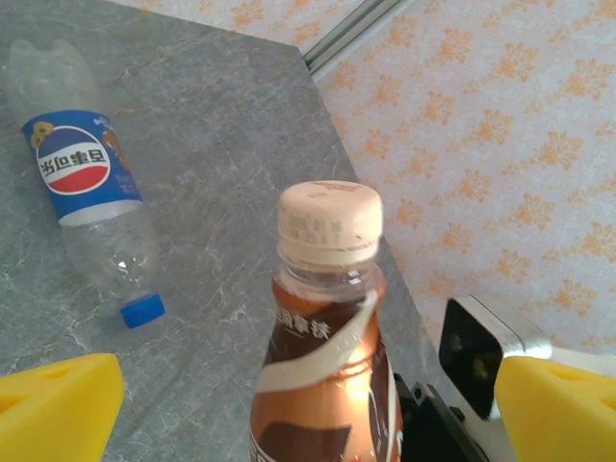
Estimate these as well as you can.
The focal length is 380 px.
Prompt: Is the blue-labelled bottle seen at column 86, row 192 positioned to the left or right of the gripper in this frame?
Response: Left

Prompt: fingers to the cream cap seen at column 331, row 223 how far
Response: 0.04 m

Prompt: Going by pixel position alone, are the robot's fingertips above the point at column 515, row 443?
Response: Yes

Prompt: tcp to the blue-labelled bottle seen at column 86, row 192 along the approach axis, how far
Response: 0.19 m

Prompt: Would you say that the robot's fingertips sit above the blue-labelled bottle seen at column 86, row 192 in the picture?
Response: No

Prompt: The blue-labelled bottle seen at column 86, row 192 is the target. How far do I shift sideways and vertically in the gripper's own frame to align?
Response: Left 0.16 m; down 0.02 m

